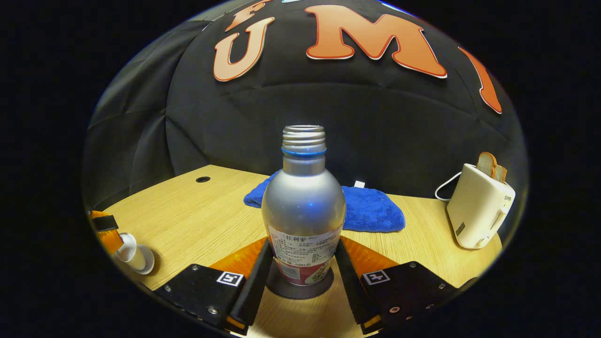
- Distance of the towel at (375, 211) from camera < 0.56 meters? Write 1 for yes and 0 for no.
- 1
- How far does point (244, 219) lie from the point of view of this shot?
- 0.276 meters
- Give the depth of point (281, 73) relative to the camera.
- 0.315 meters
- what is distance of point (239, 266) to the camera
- 0.083 meters
